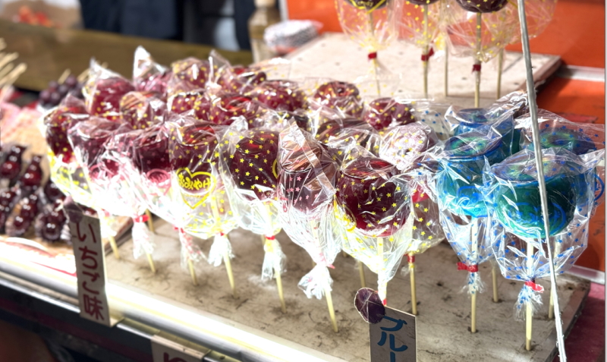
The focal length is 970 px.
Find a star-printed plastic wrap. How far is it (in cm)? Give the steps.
Pixel: (308, 204)
Opposite edges: (294, 122), (320, 297)
Apparent size = sqrt((320 - 294)^2 + (297 - 122)^2) = 177 px
Real size ≈ 18.6 cm
Depth = focal length * real size / apparent size = 970 * 18.6 / 177 = 101.9 cm
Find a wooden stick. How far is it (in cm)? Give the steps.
Pixel: (476, 259)
Opposite edges: (473, 332), (474, 218)
Apparent size = sqrt((474 - 473)^2 + (332 - 218)^2) = 114 px
Real size ≈ 12.2 cm
Depth = focal length * real size / apparent size = 970 * 12.2 / 114 = 103.8 cm
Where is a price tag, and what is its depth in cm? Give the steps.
Pixel: (89, 265)
Opposite edges: (74, 203), (100, 323)
Apparent size = sqrt((100 - 74)^2 + (323 - 203)^2) = 123 px
Real size ≈ 15.2 cm
Depth = focal length * real size / apparent size = 970 * 15.2 / 123 = 119.9 cm
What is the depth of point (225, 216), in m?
1.150
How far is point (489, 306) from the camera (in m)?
1.156
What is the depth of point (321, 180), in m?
0.999
